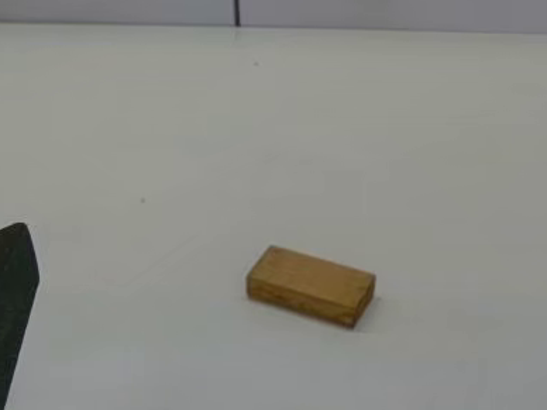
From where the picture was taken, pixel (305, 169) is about 56 cm away.
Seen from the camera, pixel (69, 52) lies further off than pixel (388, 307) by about 26 cm.
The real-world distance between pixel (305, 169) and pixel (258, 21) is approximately 20 cm.
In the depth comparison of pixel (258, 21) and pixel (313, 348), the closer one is pixel (313, 348).
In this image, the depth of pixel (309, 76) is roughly 66 cm.
